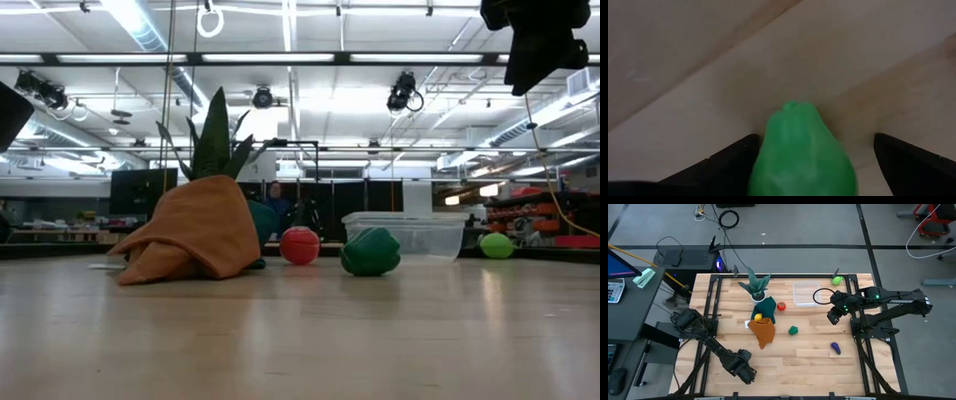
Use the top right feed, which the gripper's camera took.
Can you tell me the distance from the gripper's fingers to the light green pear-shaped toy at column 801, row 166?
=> The gap is 3.6 centimetres.
